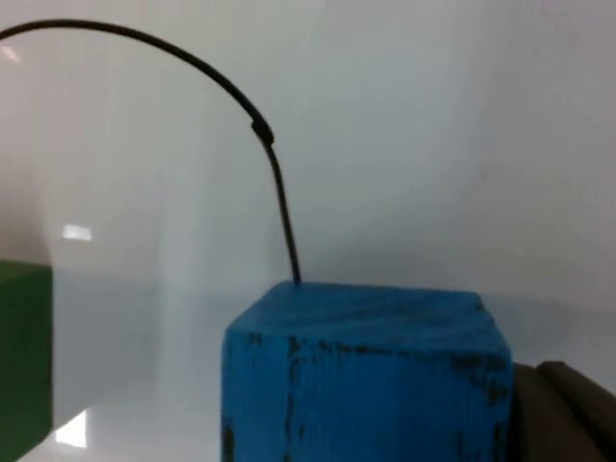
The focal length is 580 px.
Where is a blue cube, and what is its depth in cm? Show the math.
Location: (341, 372)
Endpoints: (222, 372), (512, 372)
Size in the image = 512 - 222 = 290 px
Actual size ≈ 5.0 cm
Distance from the camera = focal length * actual size / size in the image = 580 * 5.0 / 290 = 10.0 cm
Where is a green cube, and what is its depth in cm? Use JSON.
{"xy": [26, 284], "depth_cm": 14.9}
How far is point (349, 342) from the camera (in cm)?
10.1
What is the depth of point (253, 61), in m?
0.145
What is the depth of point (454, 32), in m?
0.135
